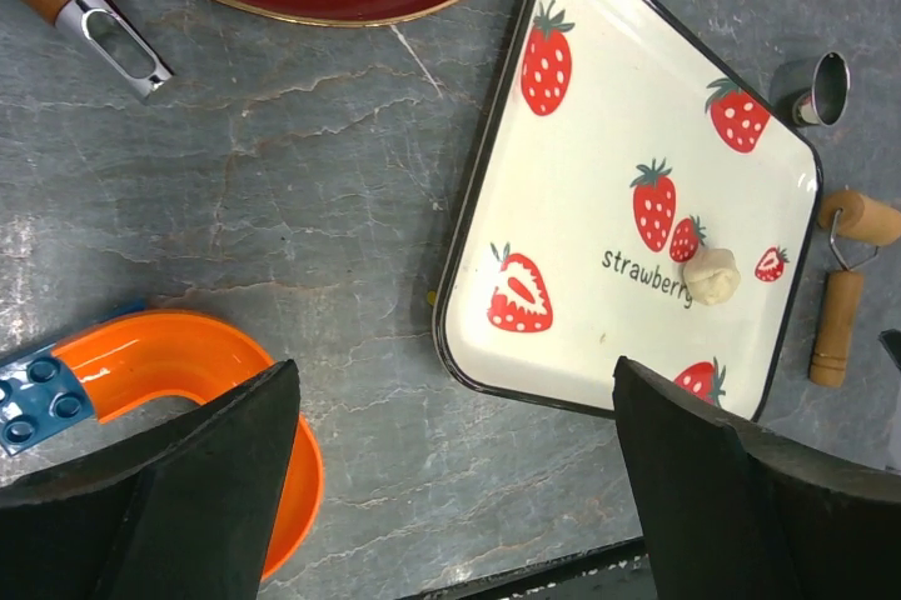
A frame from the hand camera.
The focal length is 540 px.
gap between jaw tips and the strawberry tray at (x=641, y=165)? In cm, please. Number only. 28.0
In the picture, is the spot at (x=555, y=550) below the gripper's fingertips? yes
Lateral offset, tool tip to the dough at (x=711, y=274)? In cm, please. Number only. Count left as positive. -18.3
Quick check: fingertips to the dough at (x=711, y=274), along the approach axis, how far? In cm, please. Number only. 18.5
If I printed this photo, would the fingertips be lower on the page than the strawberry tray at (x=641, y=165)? yes
